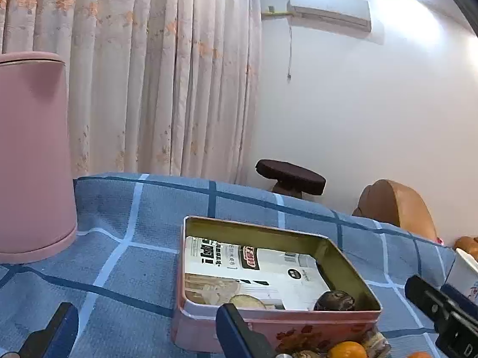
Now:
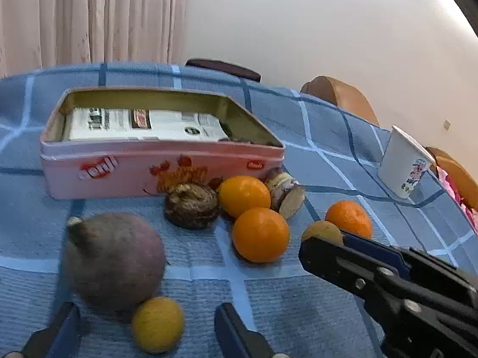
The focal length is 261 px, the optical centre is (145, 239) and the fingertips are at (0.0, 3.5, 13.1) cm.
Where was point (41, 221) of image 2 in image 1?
out of view
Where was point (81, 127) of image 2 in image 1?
[194, 259]
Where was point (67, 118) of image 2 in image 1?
[182, 248]
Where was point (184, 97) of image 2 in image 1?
[289, 236]
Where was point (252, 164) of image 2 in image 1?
[355, 327]
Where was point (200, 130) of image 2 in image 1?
[301, 273]
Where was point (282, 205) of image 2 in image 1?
out of view
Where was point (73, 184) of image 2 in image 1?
[205, 340]
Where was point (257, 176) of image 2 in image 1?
[357, 338]
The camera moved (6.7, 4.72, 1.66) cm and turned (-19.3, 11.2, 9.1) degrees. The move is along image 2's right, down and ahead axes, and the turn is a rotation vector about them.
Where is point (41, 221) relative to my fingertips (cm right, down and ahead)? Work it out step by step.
Match in image 1: out of view, so can't triangulate
Depth by eye ≈ 17.5 cm
Right of the camera ≈ -7.4 cm
Down from the camera ≈ -1.3 cm
Offset = (right, down, depth) − fingertips = (-7.4, -1.3, 17.5) − (0.0, 3.5, 13.1) = (-7.4, -4.8, 4.4) cm
Between the fingers? no
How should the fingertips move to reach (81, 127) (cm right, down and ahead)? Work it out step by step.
Match in image 1: (194, 259)
Lens distortion: too large to triangulate
Depth by eye ≈ 27.4 cm
Right of the camera ≈ -7.4 cm
Down from the camera ≈ -12.9 cm
Offset = (right, down, depth) − fingertips = (-7.4, -12.9, 27.4) − (0.0, 3.5, 13.1) = (-7.4, -16.4, 14.3) cm
Between the fingers? no
